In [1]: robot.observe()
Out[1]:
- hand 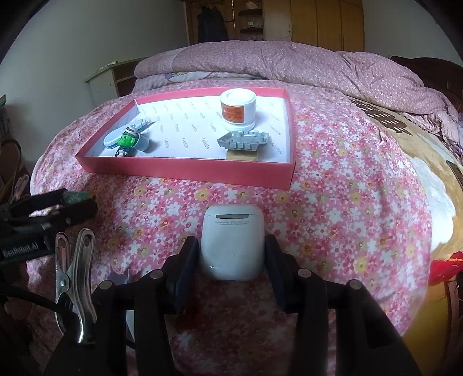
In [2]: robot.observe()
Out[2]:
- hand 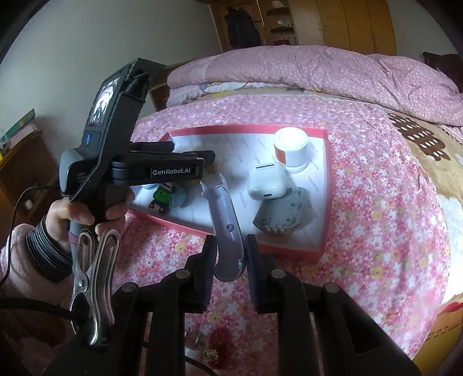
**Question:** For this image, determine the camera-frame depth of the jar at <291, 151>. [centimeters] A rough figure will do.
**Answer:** 19 cm

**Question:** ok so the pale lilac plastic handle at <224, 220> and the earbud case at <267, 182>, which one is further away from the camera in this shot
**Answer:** the earbud case

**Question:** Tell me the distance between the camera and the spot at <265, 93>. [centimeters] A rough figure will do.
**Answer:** 62 cm

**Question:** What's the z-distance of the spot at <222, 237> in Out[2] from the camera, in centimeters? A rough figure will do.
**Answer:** 12 cm

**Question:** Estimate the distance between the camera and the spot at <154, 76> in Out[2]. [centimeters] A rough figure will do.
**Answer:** 11 cm

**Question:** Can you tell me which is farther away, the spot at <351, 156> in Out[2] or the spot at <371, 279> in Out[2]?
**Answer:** the spot at <351, 156> in Out[2]

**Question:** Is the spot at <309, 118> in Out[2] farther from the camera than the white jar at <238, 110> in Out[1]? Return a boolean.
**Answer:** true

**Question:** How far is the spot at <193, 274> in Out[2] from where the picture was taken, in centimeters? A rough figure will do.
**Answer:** 8 cm

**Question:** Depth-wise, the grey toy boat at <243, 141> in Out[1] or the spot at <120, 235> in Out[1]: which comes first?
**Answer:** the spot at <120, 235> in Out[1]

